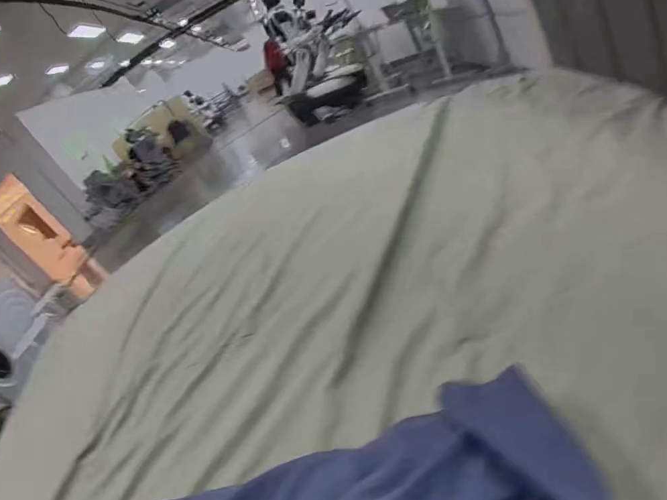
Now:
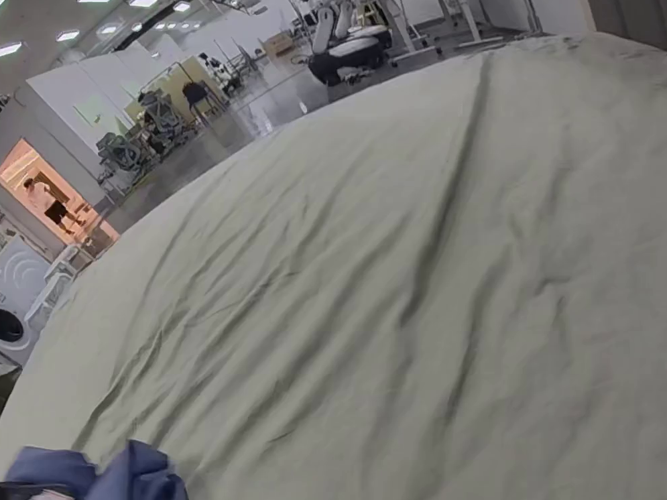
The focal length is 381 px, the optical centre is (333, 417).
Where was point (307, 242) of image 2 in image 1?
[263, 304]
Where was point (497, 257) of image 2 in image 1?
[422, 319]
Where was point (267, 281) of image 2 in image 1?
[227, 342]
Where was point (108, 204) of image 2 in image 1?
[95, 242]
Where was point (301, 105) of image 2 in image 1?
[283, 142]
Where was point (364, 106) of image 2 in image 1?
[326, 161]
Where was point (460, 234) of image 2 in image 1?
[392, 297]
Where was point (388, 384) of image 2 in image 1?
[319, 441]
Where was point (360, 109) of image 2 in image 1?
[321, 164]
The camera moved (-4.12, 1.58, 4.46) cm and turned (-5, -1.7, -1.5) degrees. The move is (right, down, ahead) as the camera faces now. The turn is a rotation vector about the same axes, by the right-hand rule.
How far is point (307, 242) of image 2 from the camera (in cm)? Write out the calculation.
Match in image 1: (263, 304)
Lens distortion: too large to triangulate
Estimated depth ≈ 41.8 cm
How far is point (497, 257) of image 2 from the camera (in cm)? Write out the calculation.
Match in image 1: (422, 319)
Lens distortion: too large to triangulate
Estimated depth ≈ 28.0 cm
